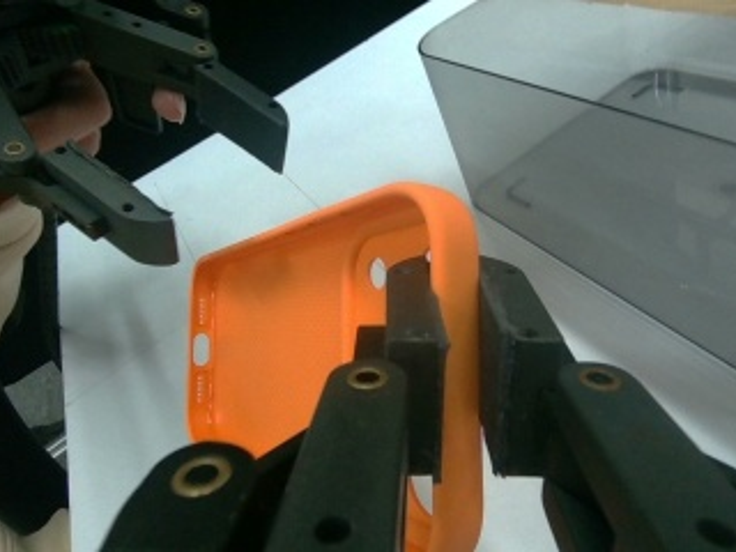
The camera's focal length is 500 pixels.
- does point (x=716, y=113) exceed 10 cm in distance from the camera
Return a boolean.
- True
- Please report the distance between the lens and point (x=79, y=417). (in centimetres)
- 30.2 cm.
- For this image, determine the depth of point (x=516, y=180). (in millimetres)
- 223 mm.
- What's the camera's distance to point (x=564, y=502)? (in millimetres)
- 66 mm.
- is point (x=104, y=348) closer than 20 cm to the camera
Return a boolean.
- False
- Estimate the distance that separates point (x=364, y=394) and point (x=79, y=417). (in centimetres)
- 29.6 cm.
